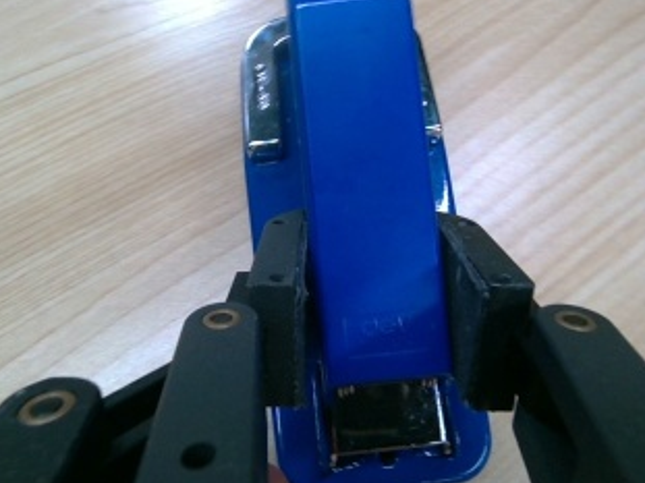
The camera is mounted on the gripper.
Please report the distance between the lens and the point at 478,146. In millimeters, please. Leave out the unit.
137
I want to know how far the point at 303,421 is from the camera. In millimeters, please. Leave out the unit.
93
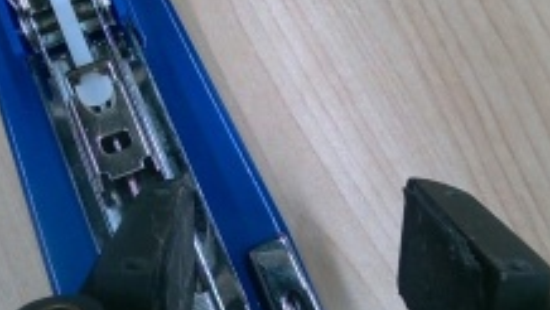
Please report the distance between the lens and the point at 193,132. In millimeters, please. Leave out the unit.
134
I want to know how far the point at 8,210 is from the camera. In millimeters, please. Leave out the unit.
136
